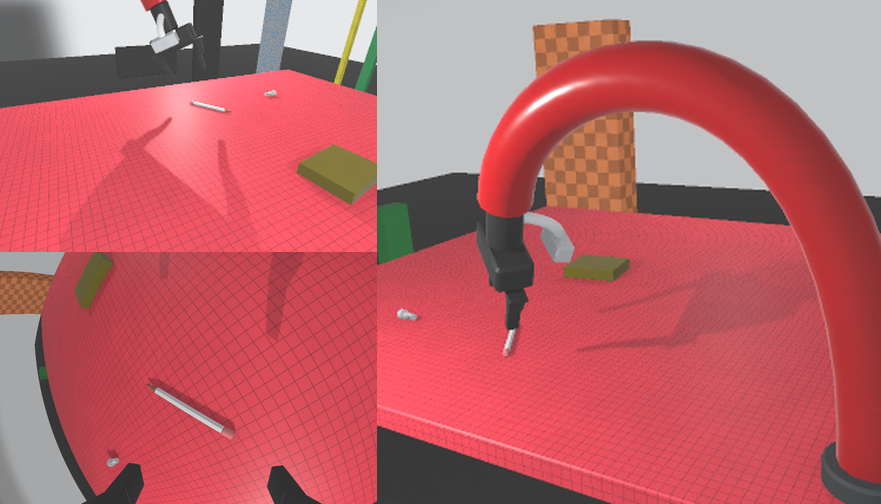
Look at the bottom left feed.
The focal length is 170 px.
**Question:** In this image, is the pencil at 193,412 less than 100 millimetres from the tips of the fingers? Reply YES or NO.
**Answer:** YES

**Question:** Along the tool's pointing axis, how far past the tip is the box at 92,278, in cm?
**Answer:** Around 15.6 centimetres

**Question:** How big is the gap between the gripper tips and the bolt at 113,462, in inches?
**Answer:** Around 9.5 inches

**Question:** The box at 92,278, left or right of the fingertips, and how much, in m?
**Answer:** 0.198 metres left

